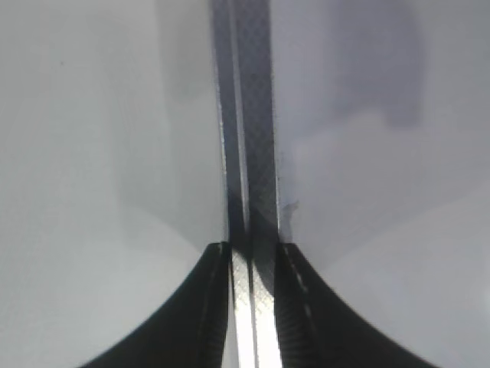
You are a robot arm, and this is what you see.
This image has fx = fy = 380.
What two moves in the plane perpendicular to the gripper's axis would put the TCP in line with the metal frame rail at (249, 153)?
The gripper should go 0.001 m left and 0.034 m up.
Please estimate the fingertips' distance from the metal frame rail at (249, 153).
0.038 m from the fingertips.
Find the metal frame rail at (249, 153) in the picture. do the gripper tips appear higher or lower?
The gripper tips are lower in the picture.
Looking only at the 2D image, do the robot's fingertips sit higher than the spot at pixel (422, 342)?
Yes.
